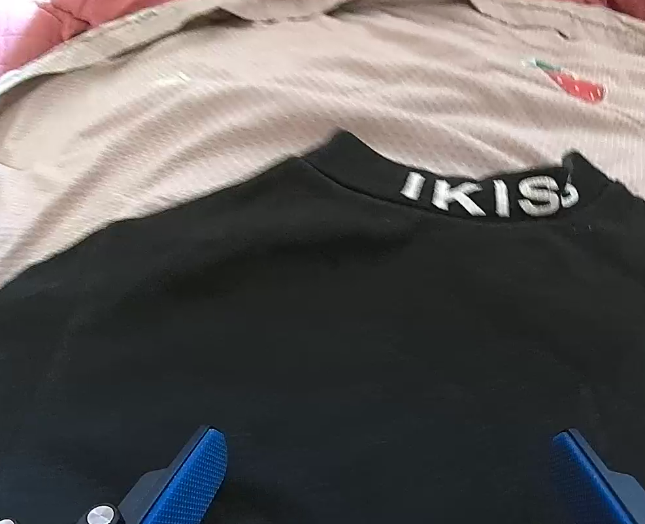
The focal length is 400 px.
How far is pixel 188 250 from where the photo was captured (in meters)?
0.165

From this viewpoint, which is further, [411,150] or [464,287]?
[411,150]

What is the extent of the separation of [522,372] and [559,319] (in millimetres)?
30

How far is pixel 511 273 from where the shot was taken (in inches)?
5.81

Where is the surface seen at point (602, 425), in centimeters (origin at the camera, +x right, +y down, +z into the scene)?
(9.7, 5.5, 10.7)

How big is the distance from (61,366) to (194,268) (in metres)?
0.072

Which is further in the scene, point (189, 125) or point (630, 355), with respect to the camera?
point (189, 125)

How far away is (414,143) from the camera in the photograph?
0.677ft

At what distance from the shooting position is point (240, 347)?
0.139 metres

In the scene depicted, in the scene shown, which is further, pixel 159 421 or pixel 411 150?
pixel 411 150

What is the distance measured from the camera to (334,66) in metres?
0.264

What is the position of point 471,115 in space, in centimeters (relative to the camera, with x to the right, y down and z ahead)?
(8.8, -9.4, 22.6)

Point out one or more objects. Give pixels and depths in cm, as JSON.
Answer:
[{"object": "black T-shirt", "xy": [365, 362], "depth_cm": 13.1}]

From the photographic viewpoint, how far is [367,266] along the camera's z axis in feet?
0.506

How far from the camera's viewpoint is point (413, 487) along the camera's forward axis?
0.104 m

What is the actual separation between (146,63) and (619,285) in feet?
1.281

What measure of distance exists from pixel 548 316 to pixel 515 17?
13.81 inches

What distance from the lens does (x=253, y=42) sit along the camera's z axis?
0.313 metres
